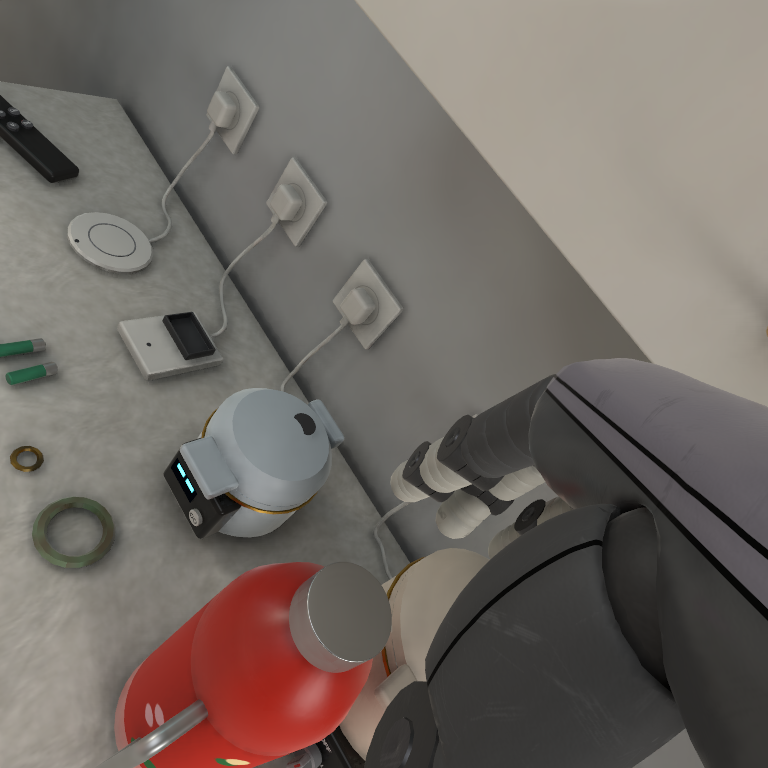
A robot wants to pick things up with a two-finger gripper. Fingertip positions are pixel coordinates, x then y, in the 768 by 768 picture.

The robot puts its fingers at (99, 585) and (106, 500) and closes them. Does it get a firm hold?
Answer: No

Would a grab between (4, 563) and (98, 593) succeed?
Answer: No

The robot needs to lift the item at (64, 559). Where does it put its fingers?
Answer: [[27, 515], [118, 550]]

